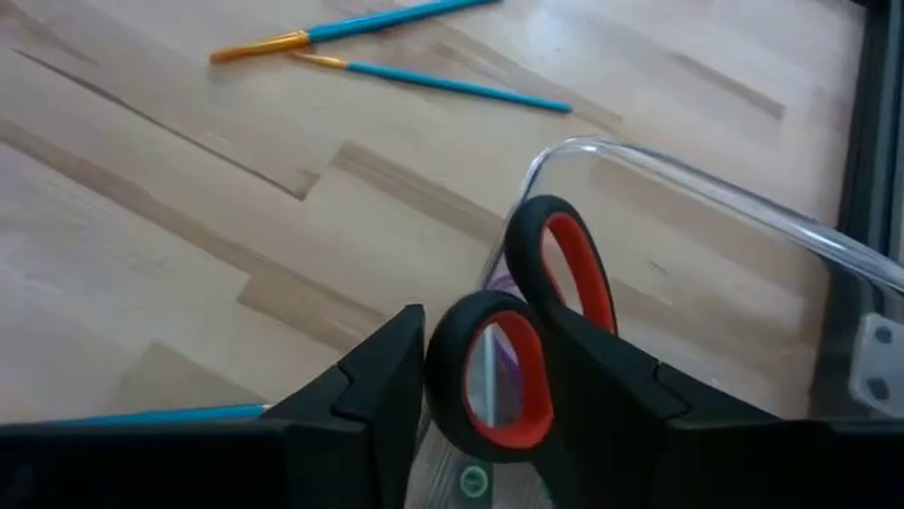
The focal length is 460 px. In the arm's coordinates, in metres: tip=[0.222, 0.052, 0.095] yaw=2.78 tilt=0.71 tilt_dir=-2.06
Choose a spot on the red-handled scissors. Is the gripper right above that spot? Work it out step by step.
Red-handled scissors: pixel (526, 440)
Spot straight below the gripper: (493, 332)
Error right in the image ≈ 0.013 m
Error up in the image ≈ -0.025 m
Image right, in the arm's axes = (cos(yaw), sin(yaw)) = (cos(2.78), sin(2.78)) = (-0.935, 0.354)
Image up, in the arm's axes = (-sin(yaw), cos(yaw)) = (-0.354, -0.935)
Move = error right × image right + error up × image up = 0.013 × (-0.935, 0.354) + (-0.025) × (-0.354, -0.935) = (-0.003, 0.028) m
New position = tip + move = (0.222, 0.052) + (-0.003, 0.028) = (0.219, 0.080) m
Distance to move = √((-0.003)² + 0.028²) = 0.028 m
Lined up (within 0.02 m)? 0.028 ≥ 0.02, so no
